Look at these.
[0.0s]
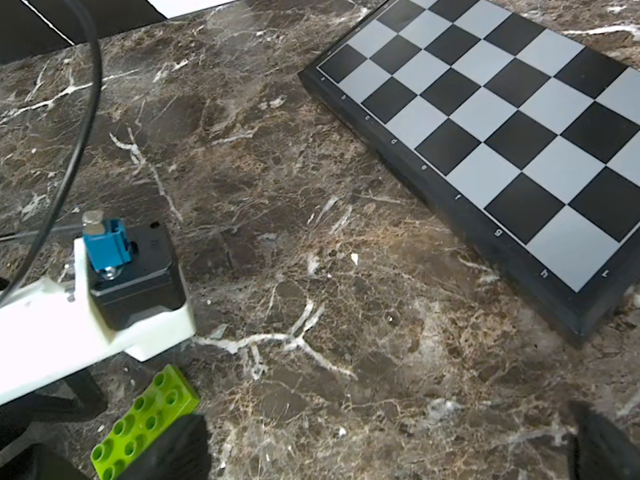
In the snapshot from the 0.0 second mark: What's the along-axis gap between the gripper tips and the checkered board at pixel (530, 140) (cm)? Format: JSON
{"value_cm": 19}

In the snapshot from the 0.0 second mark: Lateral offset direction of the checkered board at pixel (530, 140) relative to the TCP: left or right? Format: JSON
{"value": "right"}

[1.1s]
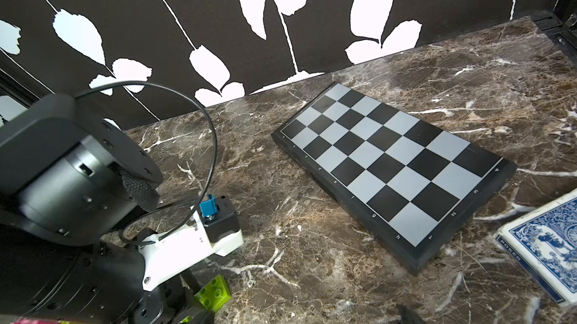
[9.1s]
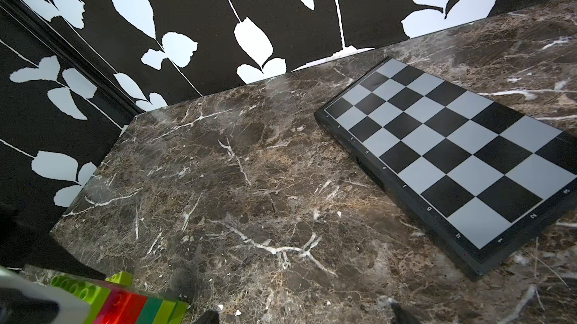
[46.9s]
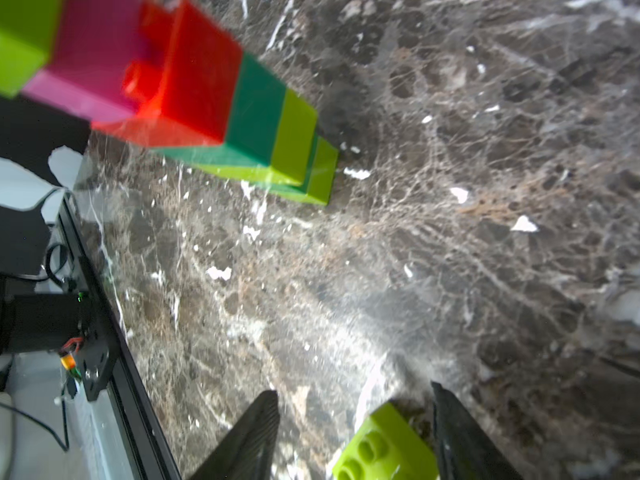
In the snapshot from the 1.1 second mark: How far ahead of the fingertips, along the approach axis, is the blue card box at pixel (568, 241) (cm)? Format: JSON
{"value_cm": 9}

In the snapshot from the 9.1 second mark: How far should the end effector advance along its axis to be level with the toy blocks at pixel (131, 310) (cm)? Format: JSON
{"value_cm": 9}

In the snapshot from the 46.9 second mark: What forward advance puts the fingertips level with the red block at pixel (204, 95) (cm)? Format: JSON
{"value_cm": 3}

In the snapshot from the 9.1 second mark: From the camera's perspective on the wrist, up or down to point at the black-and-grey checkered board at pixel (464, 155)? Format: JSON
{"value": "up"}

